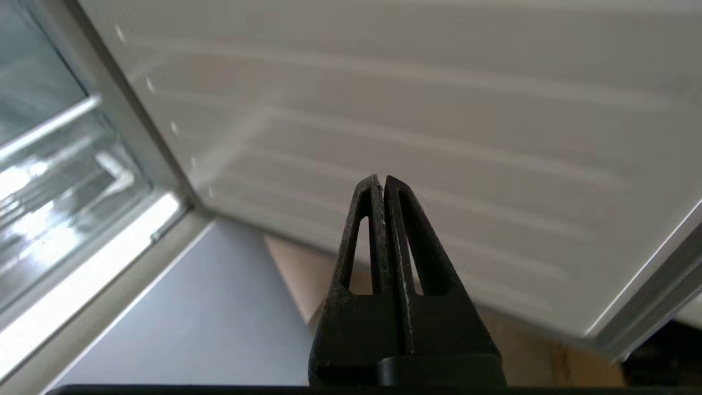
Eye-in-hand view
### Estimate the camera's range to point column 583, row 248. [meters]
Its depth is about 0.269 meters.

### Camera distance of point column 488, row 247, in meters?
Close to 0.317 meters.

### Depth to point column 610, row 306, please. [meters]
Point column 610, row 306 sits about 0.296 meters away.

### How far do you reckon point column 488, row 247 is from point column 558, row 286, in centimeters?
~6.8 centimeters

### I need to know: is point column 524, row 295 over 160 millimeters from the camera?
Yes

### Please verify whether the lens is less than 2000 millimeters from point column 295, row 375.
Yes

